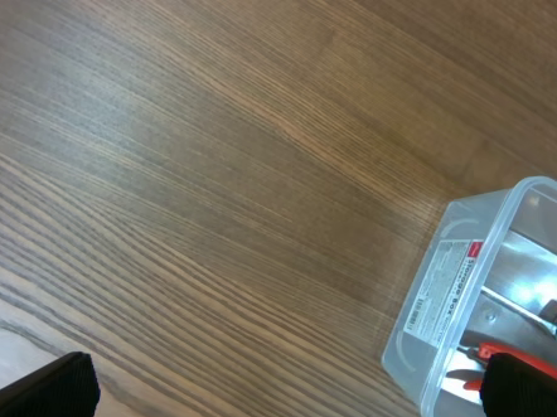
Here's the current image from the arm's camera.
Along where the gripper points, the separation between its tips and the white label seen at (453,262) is 18.8 centimetres.
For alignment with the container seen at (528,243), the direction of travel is right.
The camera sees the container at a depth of 37.5 centimetres.
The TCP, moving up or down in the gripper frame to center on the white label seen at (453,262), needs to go 8.3 centimetres down.
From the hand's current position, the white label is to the right.
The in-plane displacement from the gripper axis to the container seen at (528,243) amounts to 21.8 centimetres right and 10.6 centimetres down.
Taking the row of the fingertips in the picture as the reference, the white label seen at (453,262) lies above it.
